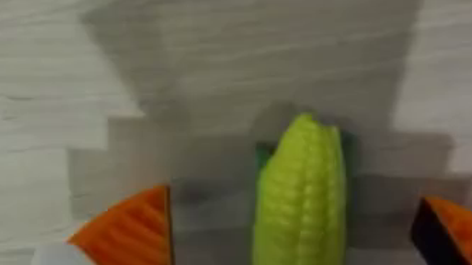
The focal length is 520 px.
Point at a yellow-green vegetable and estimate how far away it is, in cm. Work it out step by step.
Pixel: (299, 213)
Endpoints: (254, 226), (345, 229)
Size in pixels = sqrt((345 - 254)^2 + (229 - 226)^2) = 91 px
Actual size ≈ 3.1 cm
Depth = focal length * actual size / size in pixels = 520 * 3.1 / 91 = 17.7 cm
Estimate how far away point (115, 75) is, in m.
0.181
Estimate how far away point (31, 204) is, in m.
0.212
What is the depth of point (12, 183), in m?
0.207
